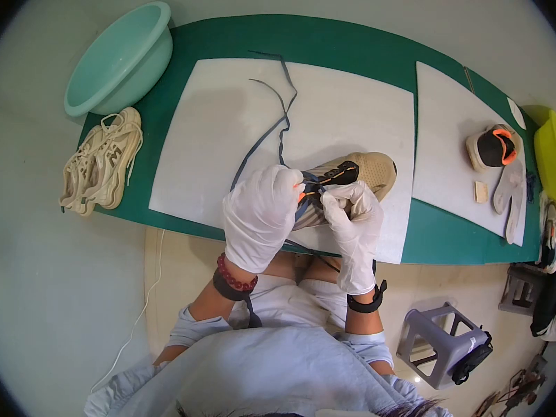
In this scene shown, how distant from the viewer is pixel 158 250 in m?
1.104

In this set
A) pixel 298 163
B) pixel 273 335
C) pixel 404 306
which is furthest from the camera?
pixel 404 306

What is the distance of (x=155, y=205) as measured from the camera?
1.270 feet

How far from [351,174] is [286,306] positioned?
34.3 cm

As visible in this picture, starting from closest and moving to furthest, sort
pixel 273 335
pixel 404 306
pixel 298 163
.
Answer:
pixel 273 335 → pixel 298 163 → pixel 404 306

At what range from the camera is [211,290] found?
0.306 meters

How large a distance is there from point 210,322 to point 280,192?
9.27 inches

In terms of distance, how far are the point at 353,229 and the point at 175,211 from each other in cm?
32.1

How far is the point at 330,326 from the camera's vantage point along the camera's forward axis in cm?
42.3

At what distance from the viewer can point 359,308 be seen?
0.289 metres

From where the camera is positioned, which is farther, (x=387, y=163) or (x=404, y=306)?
(x=404, y=306)

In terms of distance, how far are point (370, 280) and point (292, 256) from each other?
0.345m

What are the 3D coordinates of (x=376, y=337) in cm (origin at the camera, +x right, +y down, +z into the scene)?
(17.5, 23.2, 30.2)

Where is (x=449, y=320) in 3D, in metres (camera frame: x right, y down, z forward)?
(1.105, 0.729, 0.901)

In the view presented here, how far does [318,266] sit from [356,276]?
0.300 m

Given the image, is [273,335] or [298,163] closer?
[273,335]

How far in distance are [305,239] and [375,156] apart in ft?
0.591

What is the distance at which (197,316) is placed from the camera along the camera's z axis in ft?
0.991

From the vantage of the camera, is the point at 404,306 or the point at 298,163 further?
the point at 404,306

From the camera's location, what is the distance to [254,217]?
23.0 centimetres

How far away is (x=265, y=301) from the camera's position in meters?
0.484

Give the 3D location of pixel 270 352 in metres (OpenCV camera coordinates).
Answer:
(-0.011, 0.191, 0.237)

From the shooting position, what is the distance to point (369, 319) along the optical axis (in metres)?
0.292
